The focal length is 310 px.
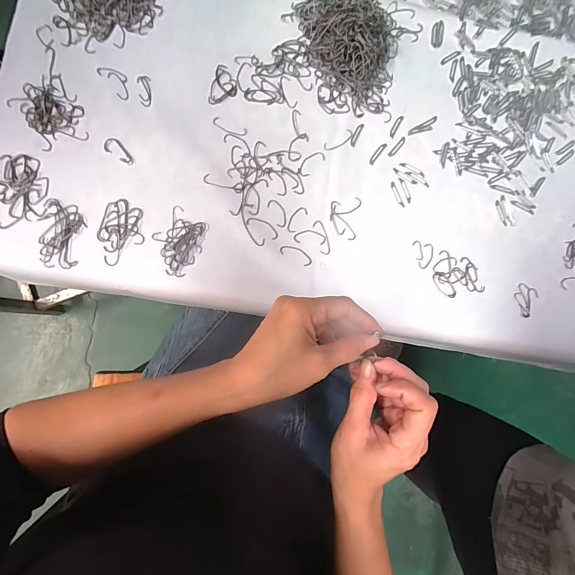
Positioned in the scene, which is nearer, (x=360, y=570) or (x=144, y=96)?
(x=360, y=570)

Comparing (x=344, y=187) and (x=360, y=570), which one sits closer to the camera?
(x=360, y=570)

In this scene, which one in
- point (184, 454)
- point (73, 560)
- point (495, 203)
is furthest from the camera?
point (495, 203)

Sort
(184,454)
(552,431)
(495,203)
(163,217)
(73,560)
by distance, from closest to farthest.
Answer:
(73,560)
(184,454)
(163,217)
(495,203)
(552,431)

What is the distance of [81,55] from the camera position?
1.182ft

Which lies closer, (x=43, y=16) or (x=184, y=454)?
(x=184, y=454)

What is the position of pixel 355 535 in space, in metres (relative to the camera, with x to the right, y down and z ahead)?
(0.056, 0.206, 0.258)

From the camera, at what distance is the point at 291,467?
339mm

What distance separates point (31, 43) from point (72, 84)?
63 millimetres

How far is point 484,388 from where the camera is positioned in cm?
117.2

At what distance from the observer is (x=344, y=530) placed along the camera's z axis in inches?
10.21

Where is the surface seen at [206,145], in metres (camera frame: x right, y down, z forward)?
(-0.095, -0.167, 0.364)

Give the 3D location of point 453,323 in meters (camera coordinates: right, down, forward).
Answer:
(0.201, 0.043, 0.374)

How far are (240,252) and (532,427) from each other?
52.42 inches

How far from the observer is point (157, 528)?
29.2 centimetres

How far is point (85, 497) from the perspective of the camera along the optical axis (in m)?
0.258

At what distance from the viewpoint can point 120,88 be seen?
0.359 metres

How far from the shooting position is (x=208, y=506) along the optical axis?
0.316 meters

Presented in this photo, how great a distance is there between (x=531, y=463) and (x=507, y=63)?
20.34 inches

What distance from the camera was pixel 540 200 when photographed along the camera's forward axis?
39.7 centimetres

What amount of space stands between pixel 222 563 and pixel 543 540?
334 millimetres

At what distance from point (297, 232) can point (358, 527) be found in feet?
0.952

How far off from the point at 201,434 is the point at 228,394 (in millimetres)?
134
